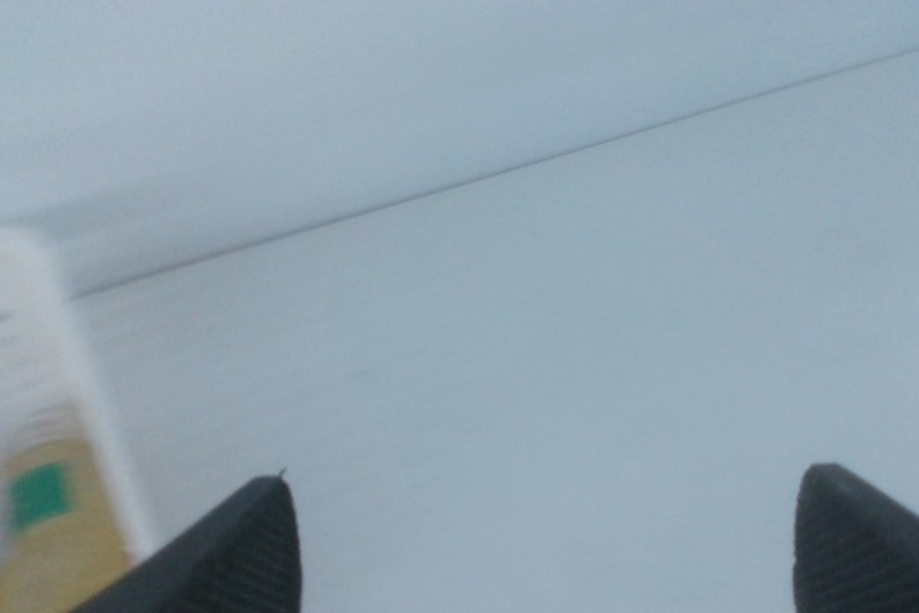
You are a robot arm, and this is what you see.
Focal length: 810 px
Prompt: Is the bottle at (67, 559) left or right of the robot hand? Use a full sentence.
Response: With respect to the fingers, the bottle at (67, 559) is located on the left.

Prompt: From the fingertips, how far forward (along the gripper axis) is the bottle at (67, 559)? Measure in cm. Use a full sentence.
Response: Along the gripper's pointing direction, the bottle at (67, 559) lies ahead of the fingertips by 20cm.

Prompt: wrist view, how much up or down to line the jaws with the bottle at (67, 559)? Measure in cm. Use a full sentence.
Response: In the end effector frame, the vertical misalignment between the approach axis and the bottle at (67, 559) is 16cm down.

